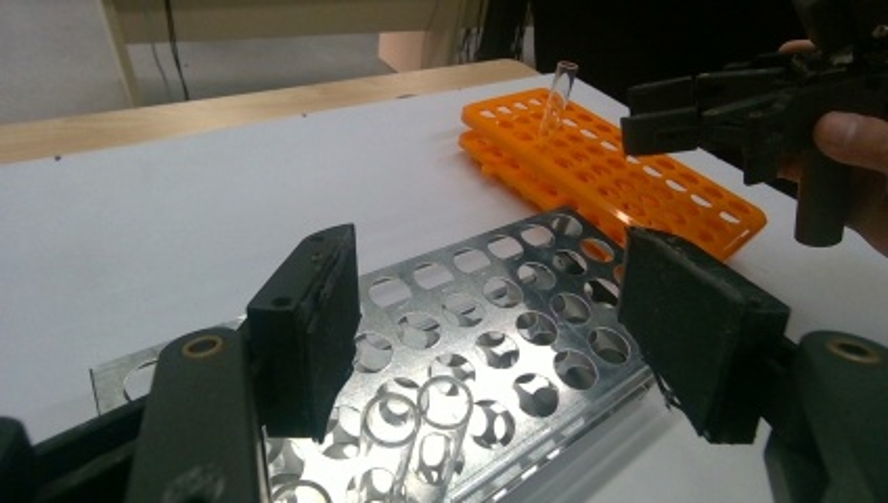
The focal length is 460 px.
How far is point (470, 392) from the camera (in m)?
0.172
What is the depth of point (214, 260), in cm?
29.6
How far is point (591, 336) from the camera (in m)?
0.203
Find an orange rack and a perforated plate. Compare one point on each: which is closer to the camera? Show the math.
Orange rack: pixel (568, 168), depth ≈ 35.9 cm
Perforated plate: pixel (491, 313), depth ≈ 20.2 cm
Compare the depths: 20.2 < 35.9
Closer to the camera: perforated plate
